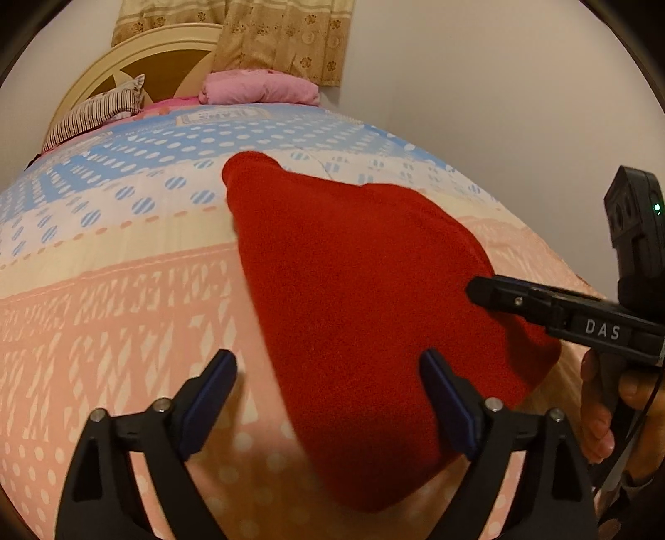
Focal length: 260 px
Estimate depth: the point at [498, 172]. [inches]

Estimated at 40.9 inches.

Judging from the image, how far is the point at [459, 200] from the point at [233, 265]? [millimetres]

Somewhere around 372 millimetres.

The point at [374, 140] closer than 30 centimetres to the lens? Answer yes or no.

No.

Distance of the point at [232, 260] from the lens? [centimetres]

Somewhere near 18.9 centimetres.

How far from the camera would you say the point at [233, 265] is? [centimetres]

The point at [233, 265] sits about 18.5 centimetres away.

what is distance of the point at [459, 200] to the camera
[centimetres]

Around 37.0 centimetres.

